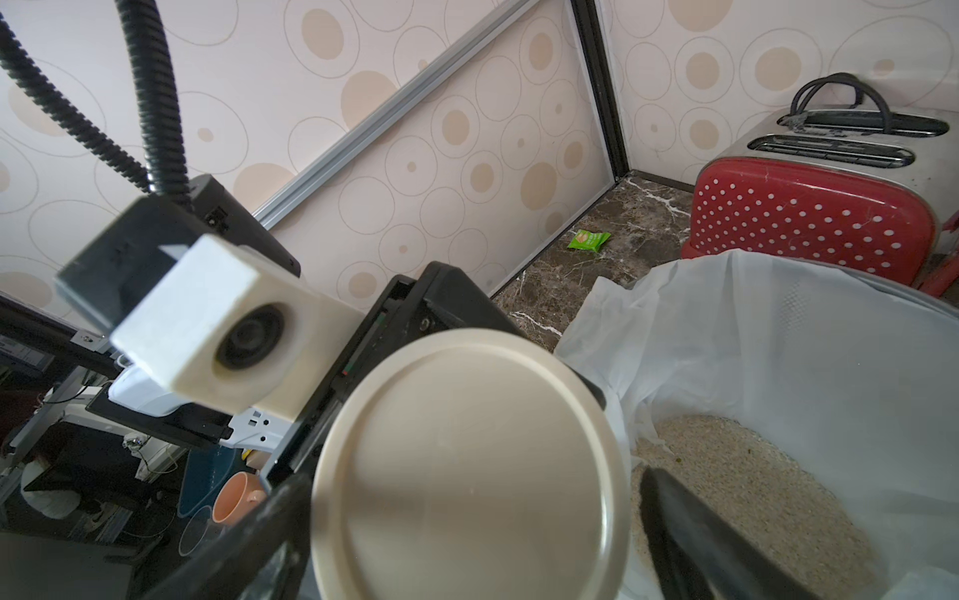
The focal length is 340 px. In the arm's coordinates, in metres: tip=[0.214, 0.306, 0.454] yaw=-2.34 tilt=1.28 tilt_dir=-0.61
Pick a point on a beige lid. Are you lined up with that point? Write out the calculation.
Beige lid: at (471, 498)
Going straight down, the gripper lands at: (480, 489)
Gap right in the picture ≈ 0.000 m
Gap up in the picture ≈ -0.003 m
Picture right, in the arm's axes = (cos(yaw), sin(yaw)) = (cos(-2.34), sin(-2.34)) = (-0.696, -0.718)
Picture up, in the arm's axes = (-sin(yaw), cos(yaw)) = (0.718, -0.696)
Move = gap right × picture right + gap up × picture up = 0.000 × (-0.696, -0.718) + (-0.003) × (0.718, -0.696) = (-0.002, 0.002) m
New position = tip + move = (0.214, 0.306) + (-0.002, 0.002) = (0.212, 0.308) m
Length of the move = √((-0.002)² + 0.002²) = 0.003 m
Lined up (within 0.02 m)? 0.003 < 0.02, so yes
